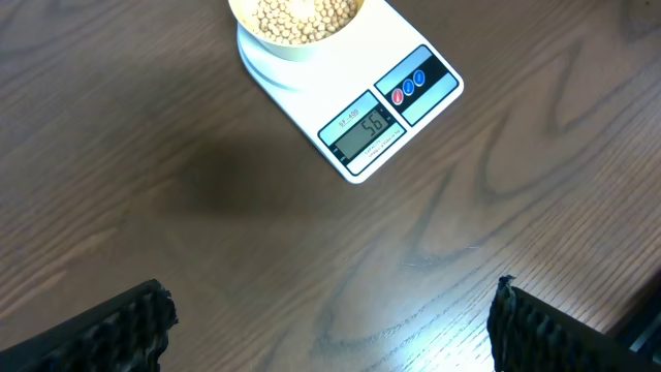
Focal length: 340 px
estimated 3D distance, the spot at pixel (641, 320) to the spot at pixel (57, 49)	632 millimeters
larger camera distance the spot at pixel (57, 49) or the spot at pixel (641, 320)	the spot at pixel (57, 49)
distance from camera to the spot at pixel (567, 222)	315 millimeters
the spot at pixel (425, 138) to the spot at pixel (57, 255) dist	374 millimeters
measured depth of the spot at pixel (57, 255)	318 millimeters
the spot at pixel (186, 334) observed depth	302 millimeters
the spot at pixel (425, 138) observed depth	333 millimeters
